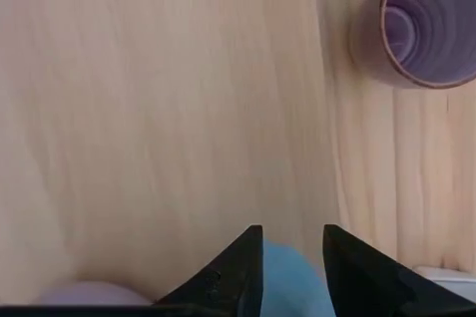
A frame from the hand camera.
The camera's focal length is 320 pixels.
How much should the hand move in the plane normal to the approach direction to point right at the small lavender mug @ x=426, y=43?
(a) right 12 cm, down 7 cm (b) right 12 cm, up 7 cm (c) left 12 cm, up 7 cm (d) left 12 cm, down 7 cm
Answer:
b
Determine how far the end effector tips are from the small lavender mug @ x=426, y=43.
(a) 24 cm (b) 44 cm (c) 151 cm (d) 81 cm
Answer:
a
